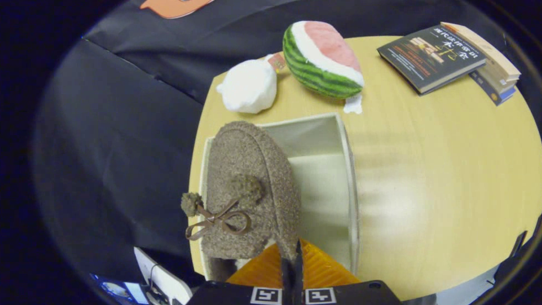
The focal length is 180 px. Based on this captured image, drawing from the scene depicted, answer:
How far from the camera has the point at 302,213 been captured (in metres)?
0.300

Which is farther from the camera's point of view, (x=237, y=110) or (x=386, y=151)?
(x=237, y=110)

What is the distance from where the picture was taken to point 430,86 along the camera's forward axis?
0.757 feet

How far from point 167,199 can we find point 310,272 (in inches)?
36.76

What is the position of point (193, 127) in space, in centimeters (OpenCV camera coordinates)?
(-44.1, -16.4, 92.8)

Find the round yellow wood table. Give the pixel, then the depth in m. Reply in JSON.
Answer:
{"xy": [436, 182], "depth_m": 0.208}

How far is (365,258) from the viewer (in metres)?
0.229

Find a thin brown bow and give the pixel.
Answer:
(219, 221)

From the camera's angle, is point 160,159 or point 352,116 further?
point 160,159

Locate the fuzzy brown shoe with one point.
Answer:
(248, 193)

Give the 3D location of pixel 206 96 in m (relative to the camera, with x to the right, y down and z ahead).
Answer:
(-0.367, -0.357, 0.895)

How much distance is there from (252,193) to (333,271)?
0.268 ft

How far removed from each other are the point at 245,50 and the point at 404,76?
58.9 cm

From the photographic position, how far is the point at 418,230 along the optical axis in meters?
0.197

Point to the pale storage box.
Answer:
(350, 182)

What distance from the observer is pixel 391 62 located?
0.295 metres

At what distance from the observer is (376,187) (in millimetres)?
269

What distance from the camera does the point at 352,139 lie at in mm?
321

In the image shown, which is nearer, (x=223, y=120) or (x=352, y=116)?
(x=352, y=116)

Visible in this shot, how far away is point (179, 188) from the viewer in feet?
2.824

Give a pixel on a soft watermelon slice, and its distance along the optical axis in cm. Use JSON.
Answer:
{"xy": [323, 58], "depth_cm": 27.6}

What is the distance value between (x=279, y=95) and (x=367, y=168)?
1.015ft
